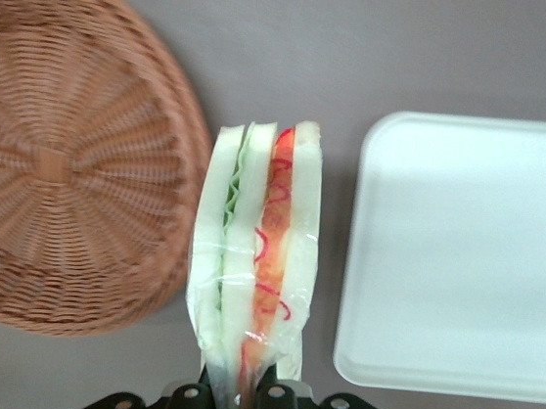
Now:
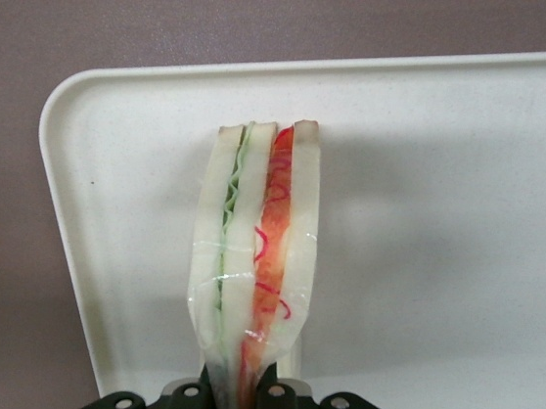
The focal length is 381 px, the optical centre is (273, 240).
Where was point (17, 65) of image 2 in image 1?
[354, 102]
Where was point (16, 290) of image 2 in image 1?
hidden
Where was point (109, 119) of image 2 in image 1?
[399, 139]
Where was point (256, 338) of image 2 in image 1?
moved
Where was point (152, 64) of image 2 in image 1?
[431, 111]
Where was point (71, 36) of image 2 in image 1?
[391, 91]
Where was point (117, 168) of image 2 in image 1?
[394, 167]
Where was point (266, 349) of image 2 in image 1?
moved
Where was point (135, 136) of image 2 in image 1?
[411, 150]
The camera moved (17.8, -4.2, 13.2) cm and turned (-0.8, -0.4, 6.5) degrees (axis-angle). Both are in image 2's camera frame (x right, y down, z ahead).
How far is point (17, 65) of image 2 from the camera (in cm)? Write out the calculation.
In image 1: (354, 102)
Lens distortion: small
Corrected for the turn = (354, 102) rotated by (0.8, 0.4, -6.5) degrees = (341, 87)
Disparity in x = 341 - 17 = 324 px
Pixels from centre = 341 - 273 = 68 px
Depth = (focal length · move right - pixels from centre · move ahead) / disparity = (381 · 17.8 - 68 · 13.2) / 324 = (6781.8 - 897.6) / 324 = 5884.2 / 324 = 18.2 cm
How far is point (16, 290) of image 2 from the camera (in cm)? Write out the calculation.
In image 1: hidden, so can't triangulate
Depth ≈ 22.1 cm
